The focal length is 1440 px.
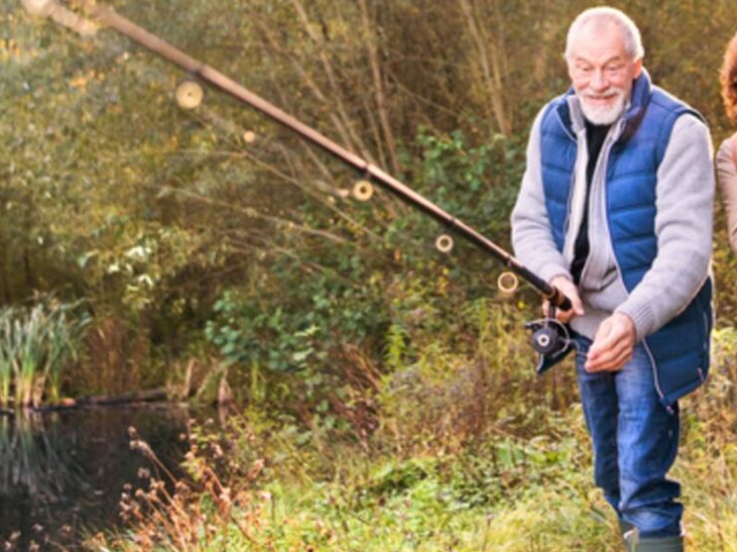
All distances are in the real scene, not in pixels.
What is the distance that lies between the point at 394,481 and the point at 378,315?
3.47m

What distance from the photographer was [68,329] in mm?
15146

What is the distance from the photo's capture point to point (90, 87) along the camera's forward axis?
11.3 m

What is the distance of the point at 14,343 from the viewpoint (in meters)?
14.9

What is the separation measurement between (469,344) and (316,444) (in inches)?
56.5

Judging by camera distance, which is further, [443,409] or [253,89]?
[253,89]

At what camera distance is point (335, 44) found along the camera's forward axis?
427 inches

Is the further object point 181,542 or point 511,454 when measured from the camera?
point 511,454

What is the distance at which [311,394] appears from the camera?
937cm

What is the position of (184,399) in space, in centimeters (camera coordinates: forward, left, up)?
(1433, 182, -123)

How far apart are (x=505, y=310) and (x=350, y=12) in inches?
132

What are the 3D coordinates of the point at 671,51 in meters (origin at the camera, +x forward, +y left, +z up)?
(10.40, -2.20, 1.64)

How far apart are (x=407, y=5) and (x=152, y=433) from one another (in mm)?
4043

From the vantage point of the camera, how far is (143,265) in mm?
13281

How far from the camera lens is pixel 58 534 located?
7402 mm

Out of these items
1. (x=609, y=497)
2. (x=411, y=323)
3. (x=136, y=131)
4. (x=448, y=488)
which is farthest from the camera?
(x=136, y=131)

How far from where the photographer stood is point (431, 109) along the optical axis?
37.4 ft

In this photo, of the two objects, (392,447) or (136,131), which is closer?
(392,447)

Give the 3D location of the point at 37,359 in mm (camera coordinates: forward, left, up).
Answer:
(14855, 3373, -854)

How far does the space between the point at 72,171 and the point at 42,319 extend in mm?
3422

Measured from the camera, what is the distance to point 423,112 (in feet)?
37.1

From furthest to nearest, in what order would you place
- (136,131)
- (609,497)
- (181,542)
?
(136,131), (181,542), (609,497)

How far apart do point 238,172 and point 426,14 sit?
1.89 metres
